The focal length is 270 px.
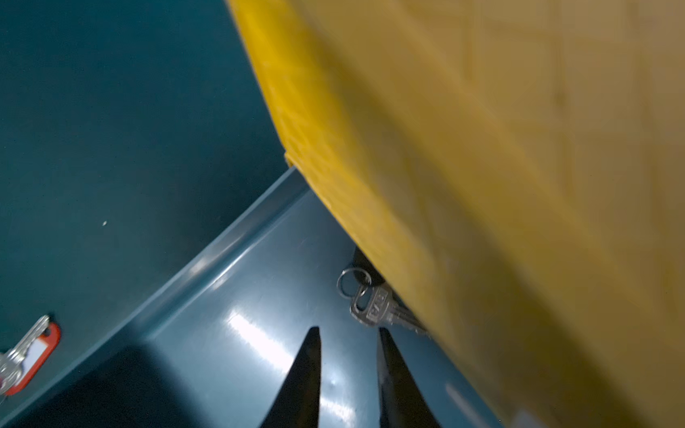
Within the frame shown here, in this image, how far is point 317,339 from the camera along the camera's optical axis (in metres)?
0.098

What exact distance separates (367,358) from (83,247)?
0.234m

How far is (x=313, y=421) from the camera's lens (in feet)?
0.278

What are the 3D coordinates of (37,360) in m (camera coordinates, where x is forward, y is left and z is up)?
(0.203, 0.223, -0.100)

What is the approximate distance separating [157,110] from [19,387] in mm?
215

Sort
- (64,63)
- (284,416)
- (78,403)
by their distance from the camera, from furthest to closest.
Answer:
(64,63)
(78,403)
(284,416)

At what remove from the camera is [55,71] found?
0.751 feet

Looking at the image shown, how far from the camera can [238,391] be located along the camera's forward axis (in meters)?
0.161

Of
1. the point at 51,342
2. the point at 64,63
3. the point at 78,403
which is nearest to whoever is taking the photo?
the point at 78,403

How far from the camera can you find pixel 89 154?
0.738 ft

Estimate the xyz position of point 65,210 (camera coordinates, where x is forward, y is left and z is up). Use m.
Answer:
(0.218, 0.225, 0.003)

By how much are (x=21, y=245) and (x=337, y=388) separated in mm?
262

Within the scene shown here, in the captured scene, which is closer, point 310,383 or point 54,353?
point 310,383

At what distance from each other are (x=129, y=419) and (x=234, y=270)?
0.287 ft

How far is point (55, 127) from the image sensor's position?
0.224 meters

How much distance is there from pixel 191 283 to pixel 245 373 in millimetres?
58

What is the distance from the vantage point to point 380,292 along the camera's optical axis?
6.46 inches

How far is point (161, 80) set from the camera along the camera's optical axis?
0.240 meters

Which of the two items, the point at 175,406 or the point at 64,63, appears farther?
the point at 64,63

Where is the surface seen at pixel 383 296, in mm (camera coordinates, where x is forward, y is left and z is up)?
(164, -24, -45)

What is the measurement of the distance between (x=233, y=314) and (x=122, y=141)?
0.595 feet

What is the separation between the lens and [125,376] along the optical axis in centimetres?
15.6

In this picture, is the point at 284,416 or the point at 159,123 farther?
the point at 159,123
